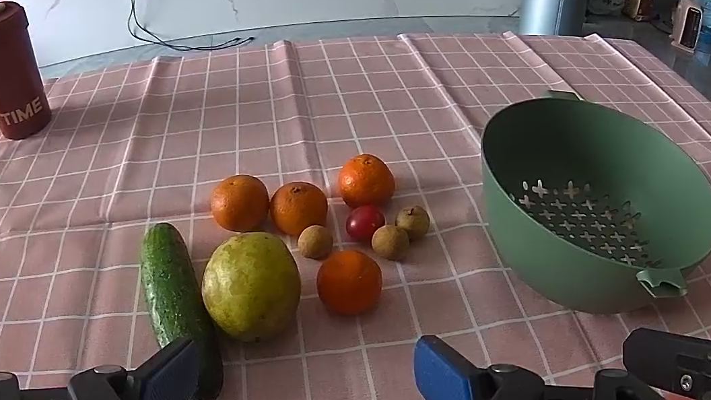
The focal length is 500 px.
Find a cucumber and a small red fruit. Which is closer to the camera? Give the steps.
Cucumber: pixel (170, 285), depth ≈ 31.0 cm
Small red fruit: pixel (364, 221), depth ≈ 36.6 cm
Comparison: 31.0 < 36.6
Answer: cucumber
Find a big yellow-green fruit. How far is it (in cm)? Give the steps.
Pixel: (252, 288)
Opposite edges: (240, 234), (261, 340)
Size in pixels = √((261 − 240)² + (340 − 234)²) = 108 px
Actual size ≈ 6.5 cm
Distance from the camera = focal length × actual size ÷ size in pixels = 500 × 6.5 ÷ 108 = 30.1 cm
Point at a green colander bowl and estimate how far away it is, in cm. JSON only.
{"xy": [600, 212], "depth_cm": 38.7}
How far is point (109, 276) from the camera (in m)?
0.36
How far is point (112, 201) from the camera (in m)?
0.42
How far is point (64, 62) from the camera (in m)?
1.66
